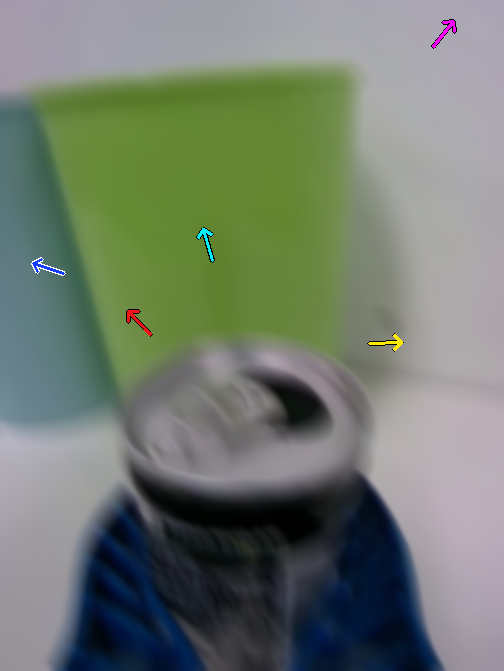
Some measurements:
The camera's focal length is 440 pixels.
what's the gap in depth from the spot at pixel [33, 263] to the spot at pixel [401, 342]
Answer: 0.074 metres, approximately.
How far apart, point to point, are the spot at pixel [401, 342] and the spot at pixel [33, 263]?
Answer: approx 0.274 metres
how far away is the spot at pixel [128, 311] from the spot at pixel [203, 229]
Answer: They're about 0.059 metres apart.
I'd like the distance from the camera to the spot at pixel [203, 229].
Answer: It's about 0.183 metres away.
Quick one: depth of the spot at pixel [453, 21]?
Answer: That's 0.247 metres.
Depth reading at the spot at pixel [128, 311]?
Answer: The depth is 0.212 metres.
